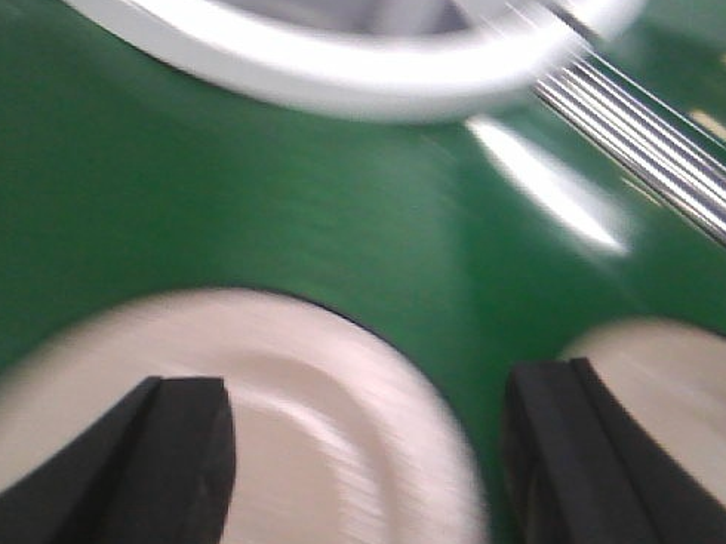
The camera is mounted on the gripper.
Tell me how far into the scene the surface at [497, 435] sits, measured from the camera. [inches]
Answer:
roughly 16.2 in
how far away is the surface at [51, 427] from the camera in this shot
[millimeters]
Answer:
roughly 300 mm
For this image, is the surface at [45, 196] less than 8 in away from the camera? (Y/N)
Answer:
N
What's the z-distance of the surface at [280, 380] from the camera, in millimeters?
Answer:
roughly 348 mm
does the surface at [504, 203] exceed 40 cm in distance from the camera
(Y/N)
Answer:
Y
